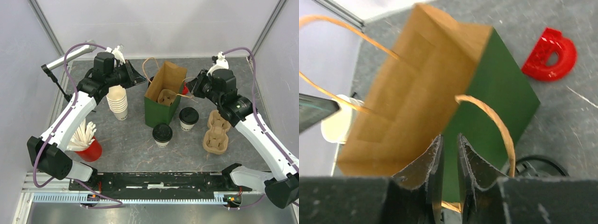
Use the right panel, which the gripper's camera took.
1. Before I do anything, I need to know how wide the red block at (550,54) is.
3.2 in
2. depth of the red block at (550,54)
15.8 in
